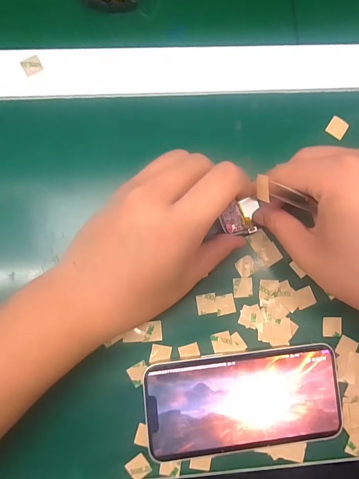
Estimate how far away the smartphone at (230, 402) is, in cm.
22.8
